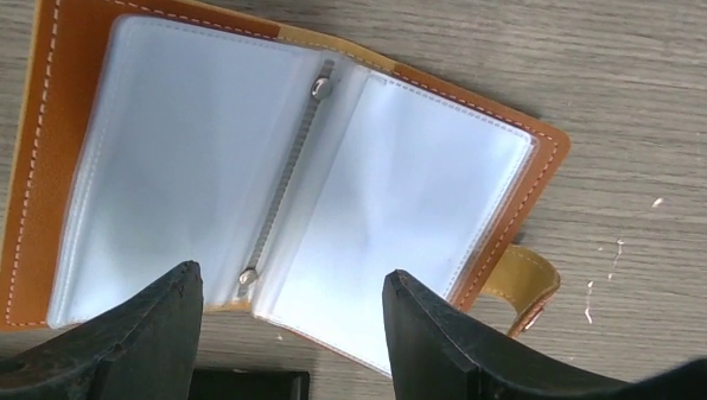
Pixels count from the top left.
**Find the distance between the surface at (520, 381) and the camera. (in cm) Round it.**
Looks like 7 cm.

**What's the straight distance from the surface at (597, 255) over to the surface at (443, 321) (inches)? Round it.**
Approximately 5 in.

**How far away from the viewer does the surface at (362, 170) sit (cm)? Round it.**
Somewhere near 16 cm.

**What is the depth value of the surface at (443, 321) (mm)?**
101 mm from the camera.

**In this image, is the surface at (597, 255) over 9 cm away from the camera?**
Yep

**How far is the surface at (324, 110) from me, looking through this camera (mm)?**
It's 153 mm away.

